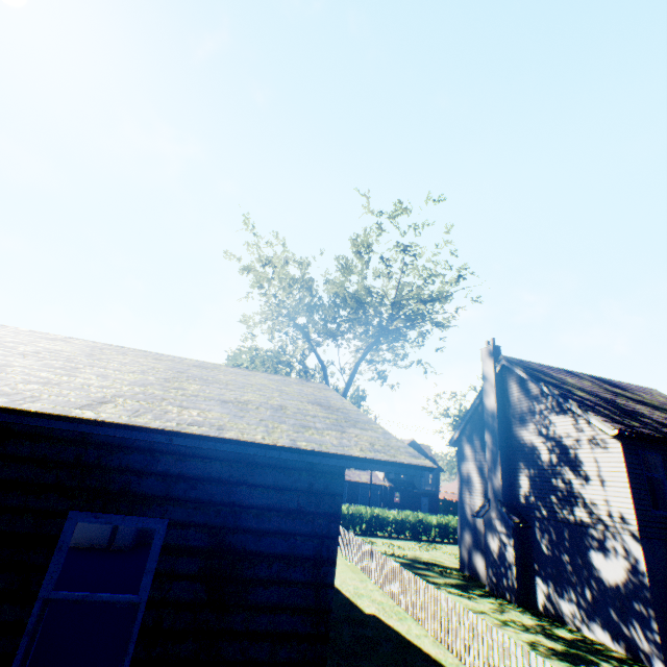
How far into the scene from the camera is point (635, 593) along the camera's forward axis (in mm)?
10859

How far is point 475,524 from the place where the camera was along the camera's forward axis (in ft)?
60.4

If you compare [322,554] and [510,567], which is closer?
[322,554]

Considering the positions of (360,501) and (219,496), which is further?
(360,501)

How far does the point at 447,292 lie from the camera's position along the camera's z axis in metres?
24.9

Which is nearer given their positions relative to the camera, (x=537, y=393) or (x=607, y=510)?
(x=607, y=510)

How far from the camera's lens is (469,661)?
869 centimetres

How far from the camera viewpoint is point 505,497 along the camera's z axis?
1631 cm

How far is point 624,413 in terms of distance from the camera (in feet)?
46.4

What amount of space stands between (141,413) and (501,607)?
17295mm

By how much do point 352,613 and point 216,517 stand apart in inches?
412

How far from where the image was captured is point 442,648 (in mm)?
9625

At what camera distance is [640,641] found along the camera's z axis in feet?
34.4

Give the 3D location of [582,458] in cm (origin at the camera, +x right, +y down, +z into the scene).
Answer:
(1003, 502, 1345)

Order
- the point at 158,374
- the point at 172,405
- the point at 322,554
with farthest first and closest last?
the point at 158,374, the point at 322,554, the point at 172,405

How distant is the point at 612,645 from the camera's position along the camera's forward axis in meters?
11.2

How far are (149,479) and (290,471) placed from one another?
5.52 feet

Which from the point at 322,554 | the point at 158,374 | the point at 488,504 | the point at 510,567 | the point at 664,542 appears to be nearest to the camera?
the point at 322,554

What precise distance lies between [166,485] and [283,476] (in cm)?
141

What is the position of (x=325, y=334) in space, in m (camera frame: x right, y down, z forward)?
(-0.54, 0.04, 22.94)

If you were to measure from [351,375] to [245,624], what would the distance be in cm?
2269

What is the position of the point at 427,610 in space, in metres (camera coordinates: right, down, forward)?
(3.04, 8.91, 10.73)

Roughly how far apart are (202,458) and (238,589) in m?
1.53
